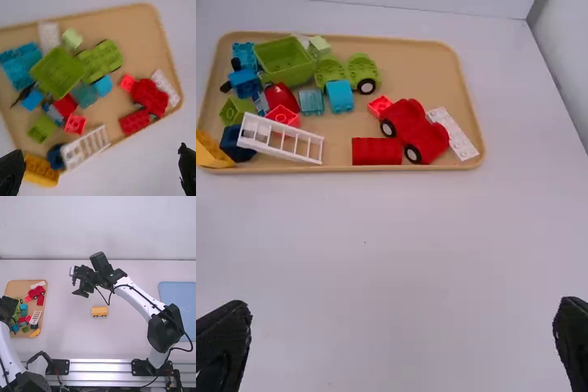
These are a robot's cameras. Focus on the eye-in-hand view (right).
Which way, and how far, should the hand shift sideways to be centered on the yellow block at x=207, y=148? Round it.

Left 22 centimetres.

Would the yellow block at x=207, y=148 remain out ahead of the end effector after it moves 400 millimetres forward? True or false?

False.

